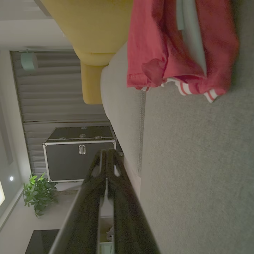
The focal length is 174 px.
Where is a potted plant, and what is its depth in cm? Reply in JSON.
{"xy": [38, 192], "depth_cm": 326.6}
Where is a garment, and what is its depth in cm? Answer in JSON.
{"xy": [179, 45], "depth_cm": 14.7}
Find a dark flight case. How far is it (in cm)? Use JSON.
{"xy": [80, 153], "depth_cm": 281.2}
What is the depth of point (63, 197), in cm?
379.5
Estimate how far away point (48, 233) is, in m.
2.788
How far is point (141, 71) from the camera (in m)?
0.215
